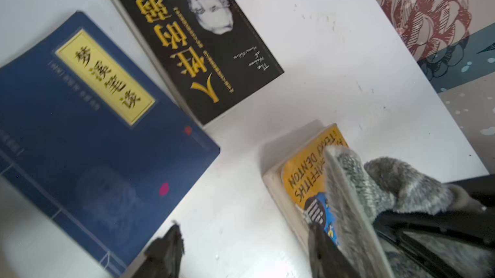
Seen from the camera, does reaching the blue book at (67, 119) from its right put the hand between the black book at (212, 58) and the blue book at (67, 119)?
A: no B: yes
B: yes
Scanning upward from the bottom edge of the image, which of the black book at (212, 58) or the blue book at (67, 119) do you hit last?
A: the black book B: the blue book
A: the black book
Were the wrist camera rolled upside down about its lens axis, would the blue book at (67, 119) show up to the left or right of the black book at (212, 58)?
A: right B: left
A: right
